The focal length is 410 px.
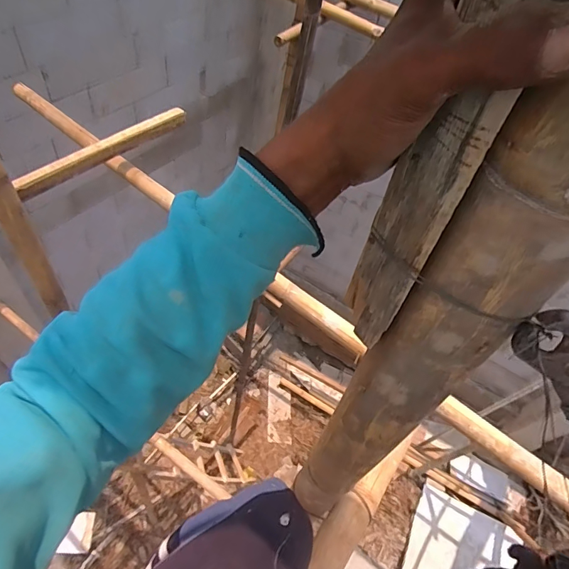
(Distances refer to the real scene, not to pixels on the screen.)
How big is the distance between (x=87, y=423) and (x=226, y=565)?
296mm

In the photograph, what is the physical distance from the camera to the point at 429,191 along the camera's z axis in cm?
22.0

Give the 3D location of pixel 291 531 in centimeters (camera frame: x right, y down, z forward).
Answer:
(0.6, 27.9, 47.4)

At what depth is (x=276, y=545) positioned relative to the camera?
0.458 m

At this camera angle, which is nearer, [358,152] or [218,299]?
[358,152]

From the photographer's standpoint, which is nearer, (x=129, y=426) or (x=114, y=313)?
(x=114, y=313)

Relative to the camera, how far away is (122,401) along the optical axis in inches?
10.06

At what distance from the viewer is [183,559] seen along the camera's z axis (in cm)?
46.9

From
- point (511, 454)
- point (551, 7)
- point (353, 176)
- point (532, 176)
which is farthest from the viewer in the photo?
point (511, 454)

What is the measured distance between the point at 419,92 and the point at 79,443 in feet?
0.856

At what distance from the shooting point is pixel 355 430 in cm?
43.0

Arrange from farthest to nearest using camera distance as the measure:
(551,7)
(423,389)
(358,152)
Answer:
(423,389), (358,152), (551,7)

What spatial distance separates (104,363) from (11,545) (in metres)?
0.097

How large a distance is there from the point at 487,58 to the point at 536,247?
3.67 inches

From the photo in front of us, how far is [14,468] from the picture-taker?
20.5 centimetres

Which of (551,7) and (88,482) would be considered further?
(88,482)

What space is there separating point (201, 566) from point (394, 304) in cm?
37.9

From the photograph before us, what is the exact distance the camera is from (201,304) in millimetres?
244

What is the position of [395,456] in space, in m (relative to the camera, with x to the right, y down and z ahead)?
(0.195, 0.307, 0.765)

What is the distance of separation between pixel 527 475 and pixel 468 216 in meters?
0.938

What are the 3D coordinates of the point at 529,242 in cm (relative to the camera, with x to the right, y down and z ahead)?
(11.3, -2.0, 20.3)

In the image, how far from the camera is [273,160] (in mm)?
222

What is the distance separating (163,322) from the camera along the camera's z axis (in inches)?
9.48
